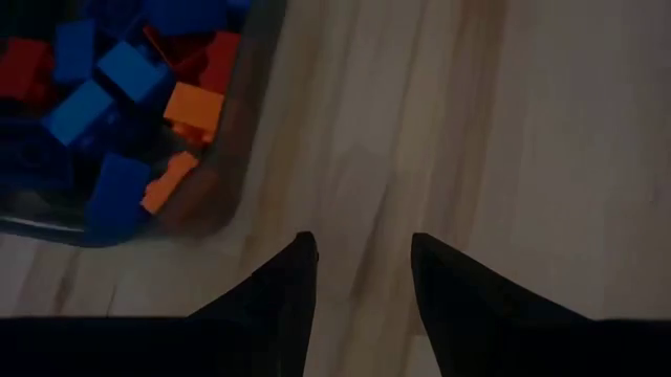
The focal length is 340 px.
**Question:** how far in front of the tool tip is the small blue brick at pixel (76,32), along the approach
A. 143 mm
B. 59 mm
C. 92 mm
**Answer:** C. 92 mm

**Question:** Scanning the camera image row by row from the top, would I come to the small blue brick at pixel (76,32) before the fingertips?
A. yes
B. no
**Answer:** A. yes

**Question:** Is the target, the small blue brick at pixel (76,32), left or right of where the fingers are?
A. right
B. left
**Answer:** B. left

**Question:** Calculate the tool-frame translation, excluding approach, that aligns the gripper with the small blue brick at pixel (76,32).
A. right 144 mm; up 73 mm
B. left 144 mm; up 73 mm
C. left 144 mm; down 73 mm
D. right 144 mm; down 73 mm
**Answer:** B. left 144 mm; up 73 mm

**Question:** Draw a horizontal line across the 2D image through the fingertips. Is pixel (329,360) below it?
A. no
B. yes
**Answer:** B. yes

